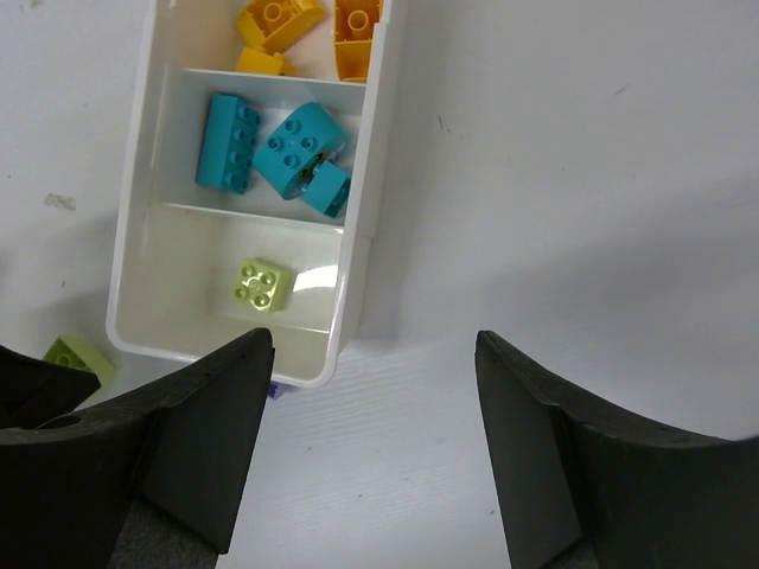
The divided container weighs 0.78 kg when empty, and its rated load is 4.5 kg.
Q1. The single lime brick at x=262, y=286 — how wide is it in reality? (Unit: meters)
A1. Around 0.040 metres

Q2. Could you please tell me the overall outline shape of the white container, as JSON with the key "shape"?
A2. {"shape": "rounded rectangle"}

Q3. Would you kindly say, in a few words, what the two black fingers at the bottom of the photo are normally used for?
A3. Gripping and picking up objects

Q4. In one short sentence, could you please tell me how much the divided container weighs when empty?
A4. The divided container weighs 0.78 kg when empty.

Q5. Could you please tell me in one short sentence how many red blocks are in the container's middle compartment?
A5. The blocks in the middle compartment are blue, not red, and there are three of them.

